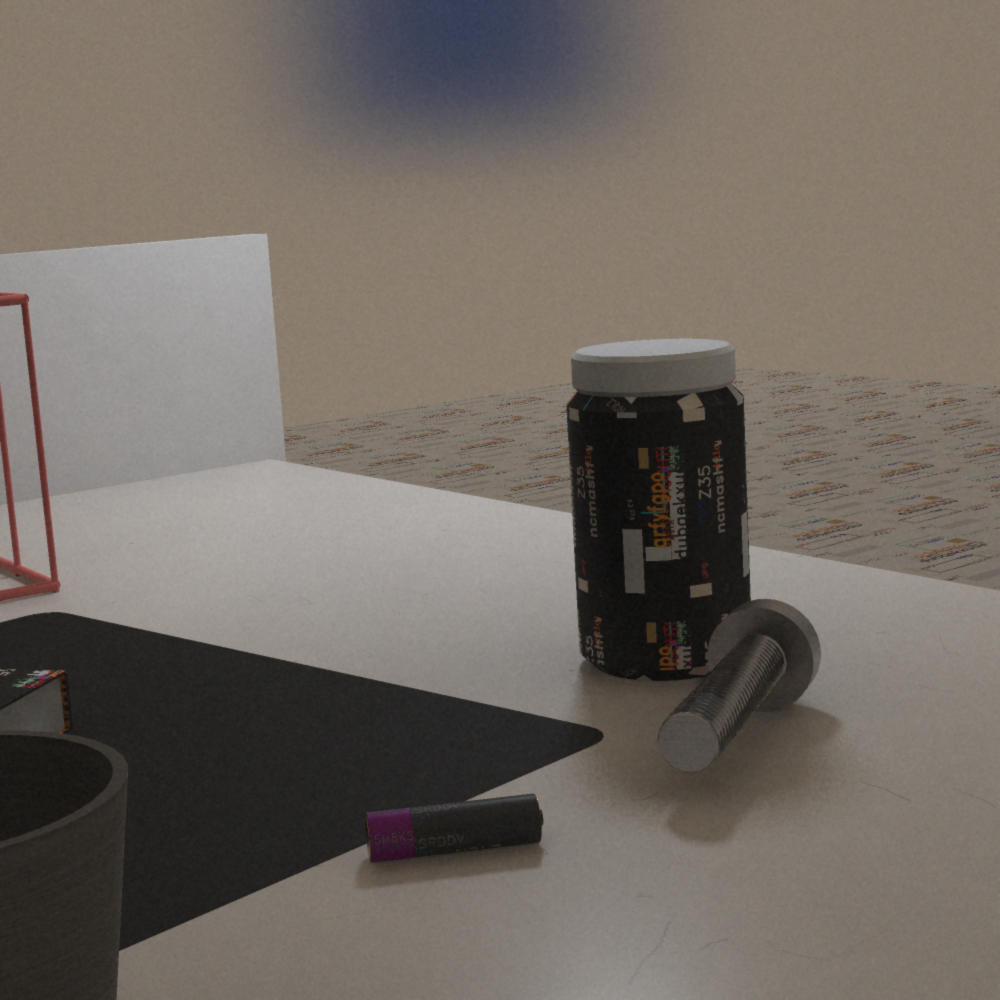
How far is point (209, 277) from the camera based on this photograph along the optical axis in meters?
1.216

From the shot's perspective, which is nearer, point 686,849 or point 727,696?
point 686,849

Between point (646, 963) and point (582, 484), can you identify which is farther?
point (582, 484)

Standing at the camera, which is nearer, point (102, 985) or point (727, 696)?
point (102, 985)

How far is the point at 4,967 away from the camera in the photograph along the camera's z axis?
0.322 m

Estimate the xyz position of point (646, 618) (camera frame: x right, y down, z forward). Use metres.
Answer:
(0.055, 0.044, 0.661)

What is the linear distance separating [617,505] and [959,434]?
4395 millimetres

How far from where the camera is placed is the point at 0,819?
38.2cm

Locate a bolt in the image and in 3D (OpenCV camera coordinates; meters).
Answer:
(742, 680), at (0.079, 0.059, 0.577)

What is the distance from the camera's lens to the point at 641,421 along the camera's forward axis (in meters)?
0.647

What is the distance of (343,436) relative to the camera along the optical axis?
5.543m

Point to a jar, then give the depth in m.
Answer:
(657,503), 0.651 m

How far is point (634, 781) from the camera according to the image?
564mm

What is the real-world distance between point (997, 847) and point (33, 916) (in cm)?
28.3

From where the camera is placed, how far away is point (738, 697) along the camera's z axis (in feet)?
1.854

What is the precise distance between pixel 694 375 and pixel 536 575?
0.752 ft

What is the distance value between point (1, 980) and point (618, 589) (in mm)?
371

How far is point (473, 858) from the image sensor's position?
0.509 metres

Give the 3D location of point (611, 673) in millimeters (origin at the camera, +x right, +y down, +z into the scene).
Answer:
(43, 67, 679)
